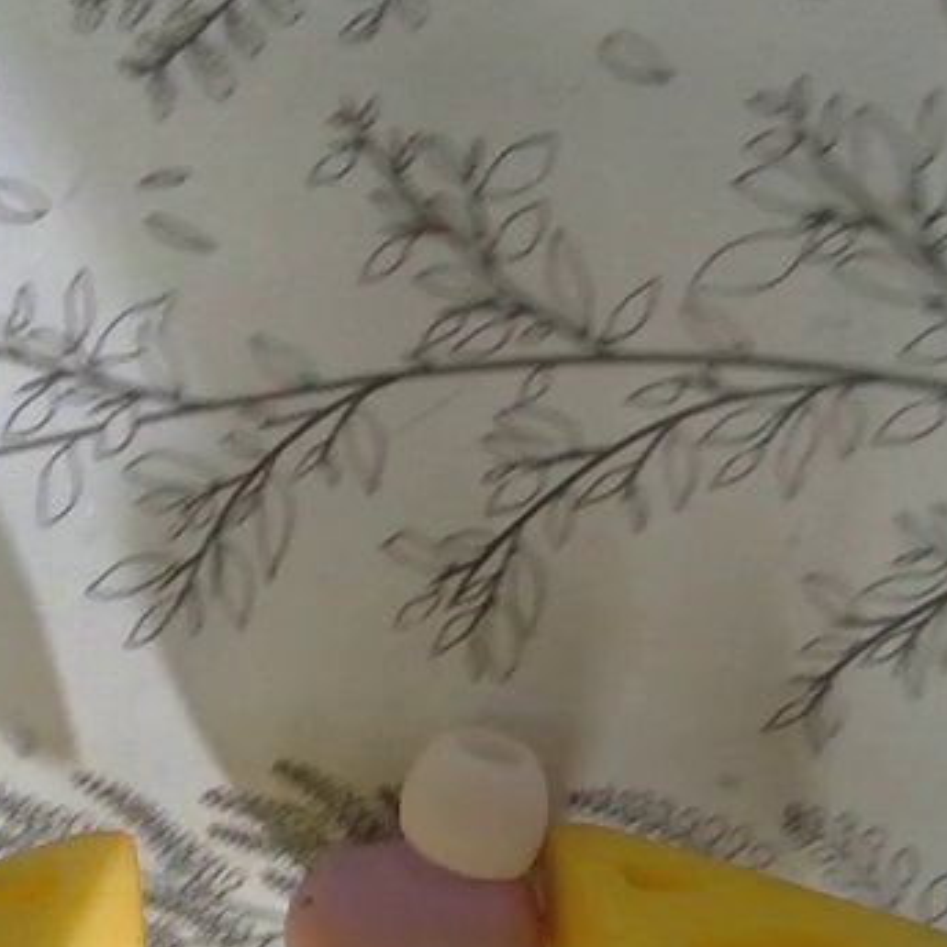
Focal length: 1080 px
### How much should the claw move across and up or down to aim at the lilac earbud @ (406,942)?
0.005 meters to the right and 0.001 meters down, then it's aligned.

